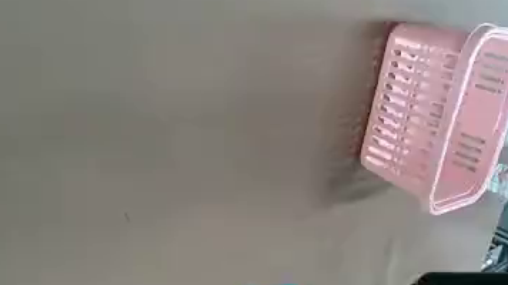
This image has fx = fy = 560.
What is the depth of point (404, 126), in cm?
81.2
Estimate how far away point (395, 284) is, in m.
1.18
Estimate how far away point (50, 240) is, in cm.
55.0
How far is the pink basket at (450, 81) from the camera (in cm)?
77.4
